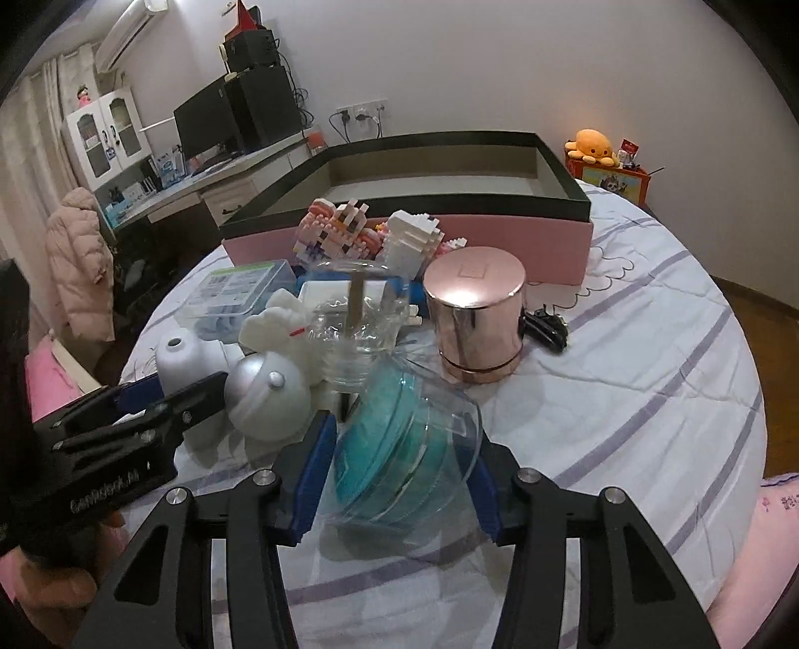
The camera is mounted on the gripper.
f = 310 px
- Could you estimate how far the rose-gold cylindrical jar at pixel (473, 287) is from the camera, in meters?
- Approximately 0.121 meters.
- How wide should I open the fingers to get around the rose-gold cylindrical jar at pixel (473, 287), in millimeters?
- Approximately 38 millimeters.
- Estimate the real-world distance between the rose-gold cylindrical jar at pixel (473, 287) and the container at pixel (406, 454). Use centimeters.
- Approximately 7.1 centimeters.
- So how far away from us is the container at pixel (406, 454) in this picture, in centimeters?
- Approximately 8.5 centimeters.
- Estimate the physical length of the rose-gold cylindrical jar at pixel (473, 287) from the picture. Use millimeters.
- Approximately 63 millimeters.
